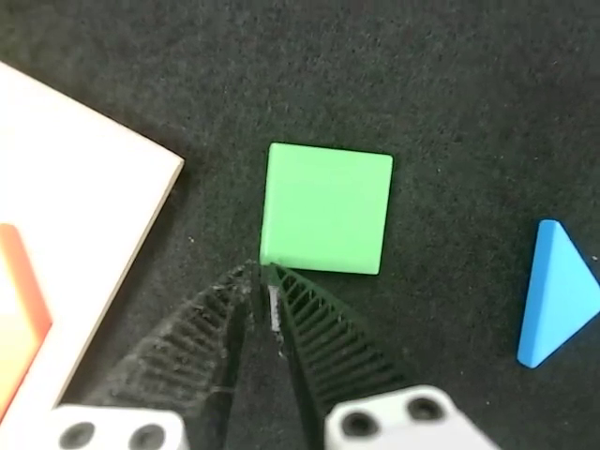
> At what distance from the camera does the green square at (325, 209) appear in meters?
~0.126 meters
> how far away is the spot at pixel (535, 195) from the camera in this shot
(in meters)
~0.141 meters
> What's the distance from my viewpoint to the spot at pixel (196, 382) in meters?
~0.085 meters
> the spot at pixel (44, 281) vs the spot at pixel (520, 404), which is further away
the spot at pixel (520, 404)
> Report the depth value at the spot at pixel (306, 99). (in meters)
~0.129 meters
